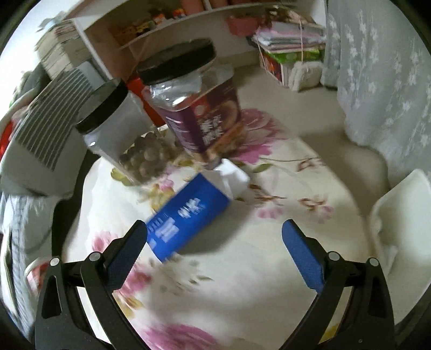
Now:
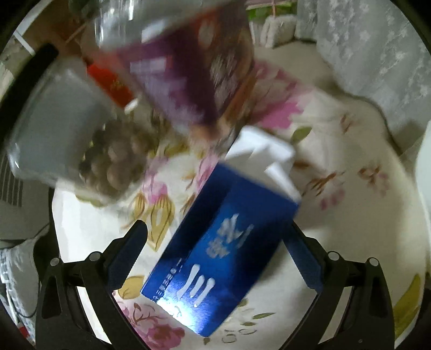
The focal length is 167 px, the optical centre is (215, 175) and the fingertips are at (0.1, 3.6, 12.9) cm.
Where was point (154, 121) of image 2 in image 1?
[176, 143]
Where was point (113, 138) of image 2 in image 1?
[148, 146]
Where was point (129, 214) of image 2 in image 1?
[146, 194]
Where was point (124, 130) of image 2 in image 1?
[156, 143]
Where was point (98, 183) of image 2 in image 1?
[133, 170]
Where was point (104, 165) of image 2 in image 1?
[139, 160]
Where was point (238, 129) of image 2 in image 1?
[221, 158]
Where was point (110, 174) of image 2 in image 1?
[141, 166]
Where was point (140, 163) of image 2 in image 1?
[162, 165]
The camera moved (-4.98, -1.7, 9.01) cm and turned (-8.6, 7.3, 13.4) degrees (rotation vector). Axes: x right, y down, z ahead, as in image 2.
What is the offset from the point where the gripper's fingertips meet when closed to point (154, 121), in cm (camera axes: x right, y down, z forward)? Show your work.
In image 1: (176, 143)
Lens distortion: too large to triangulate
Depth ≈ 15.5 cm
Right of the camera ≈ -6.3 cm
Down from the camera ≈ -5.5 cm
Offset = (right, down, depth) - fingertips = (-6.3, -5.5, 15.5) - (0.1, 3.6, 12.9) = (-6.4, -9.1, 2.6) cm
Between the fingers? no
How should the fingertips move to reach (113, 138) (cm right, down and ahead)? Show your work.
In image 1: (148, 146)
Lens distortion: too large to triangulate
Depth ≈ 14.6 cm
Right of the camera ≈ -10.6 cm
Down from the camera ≈ -3.9 cm
Offset = (right, down, depth) - fingertips = (-10.6, -3.9, 14.6) - (0.1, 3.6, 12.9) = (-10.7, -7.5, 1.7) cm
Between the fingers? no
